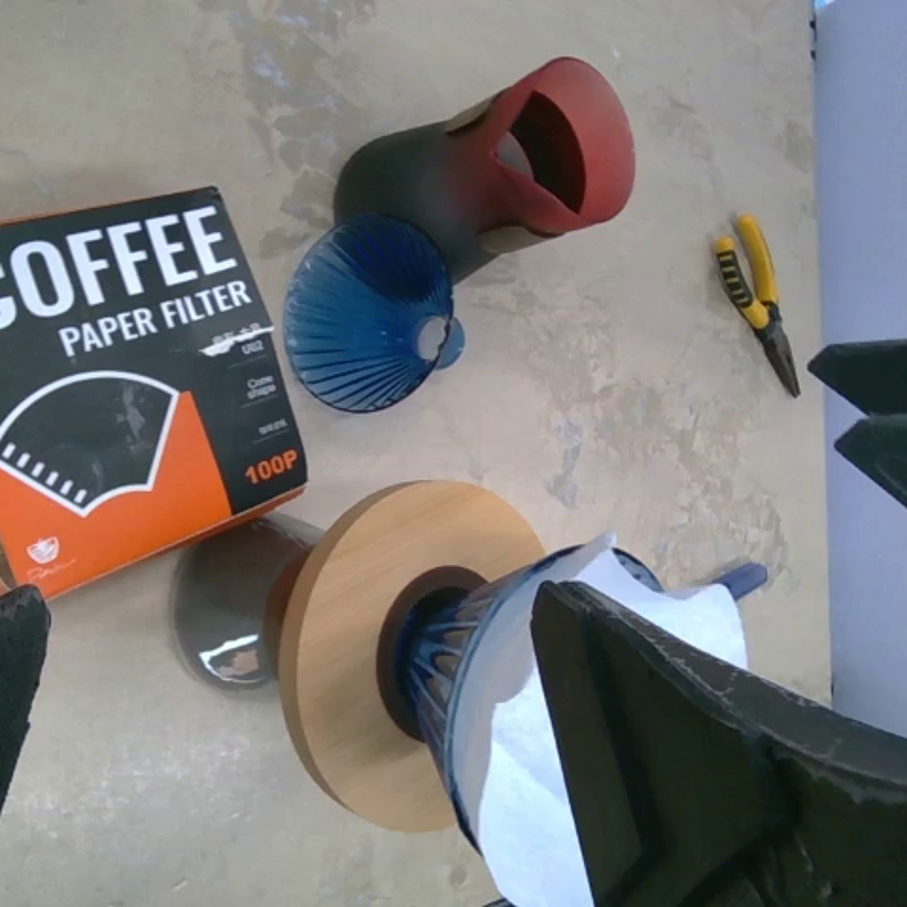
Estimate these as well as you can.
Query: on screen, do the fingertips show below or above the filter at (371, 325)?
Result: below
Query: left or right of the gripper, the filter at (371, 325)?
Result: right
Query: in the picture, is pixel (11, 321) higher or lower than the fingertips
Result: higher
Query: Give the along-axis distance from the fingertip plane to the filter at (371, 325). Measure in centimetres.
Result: 25
